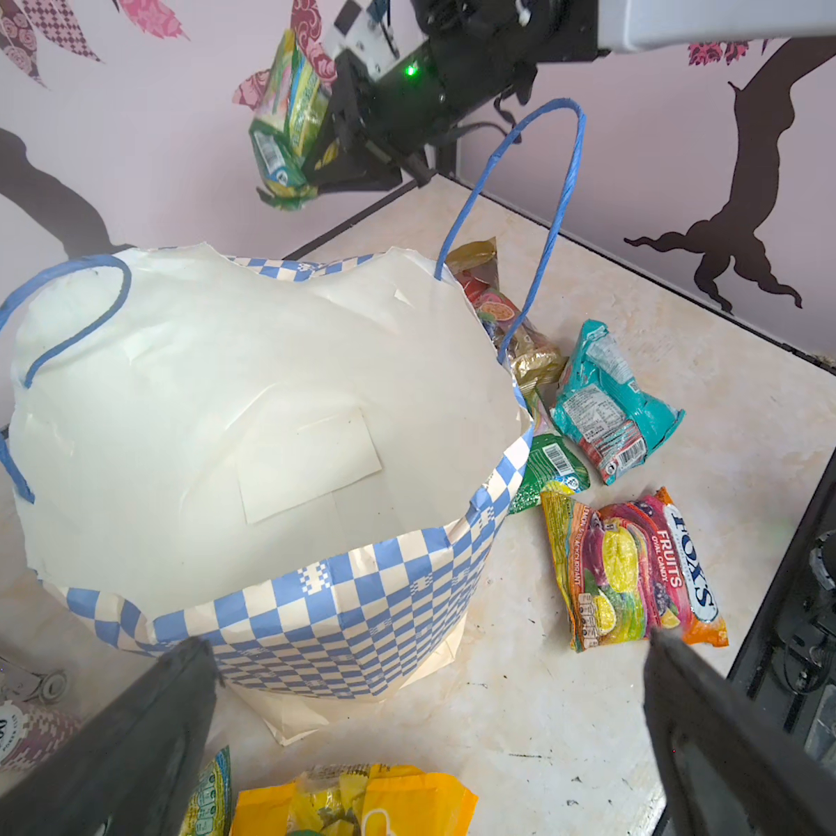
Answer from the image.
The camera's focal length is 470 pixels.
the cream checkered paper bag at (x=264, y=460) side relative to gripper (left/right):
left
forward reach from the fingertips to the cream checkered paper bag at (x=264, y=460):
0.300 metres
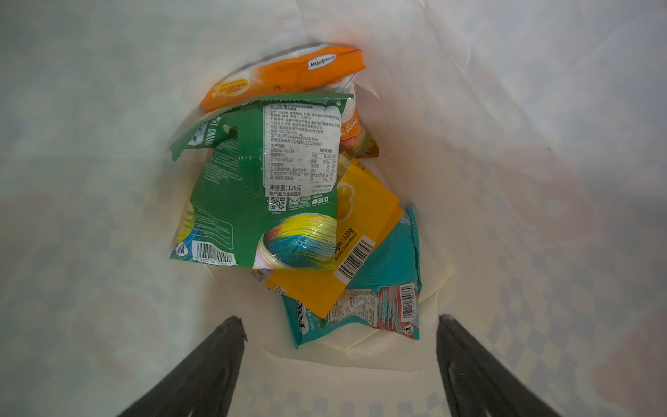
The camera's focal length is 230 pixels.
the green packet at (x=260, y=209) side relative to gripper (left/right):
left
forward reach from the fingertips to the yellow-orange snack packet at (x=369, y=210):
0.124 metres
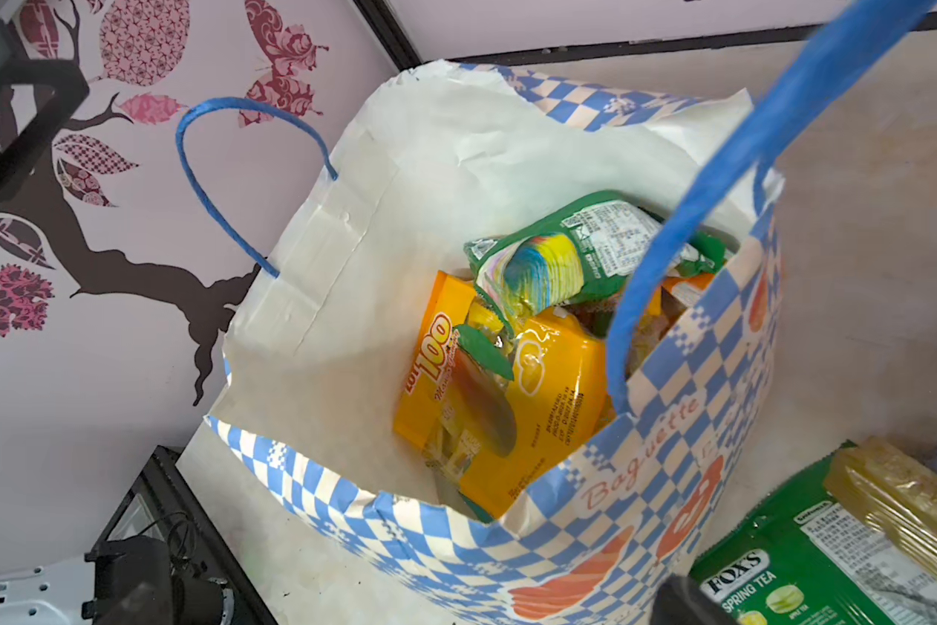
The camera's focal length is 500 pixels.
the green packet at (x=813, y=581) side relative to gripper (left/right):
right
forward reach from the fingertips to the green packet at (x=813, y=581):
0.129 metres
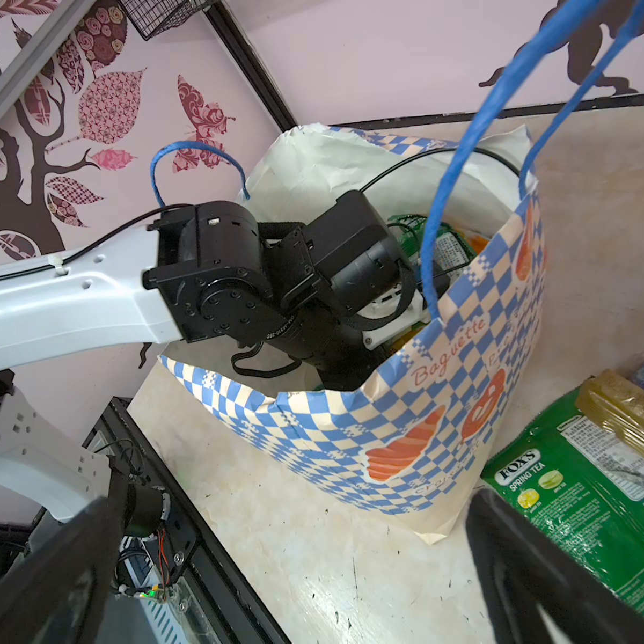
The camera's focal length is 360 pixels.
the green packet at (x=598, y=499) side relative to gripper (left/right):
right
forward reach from the fingertips to the green packet at (x=598, y=499):
0.127 metres
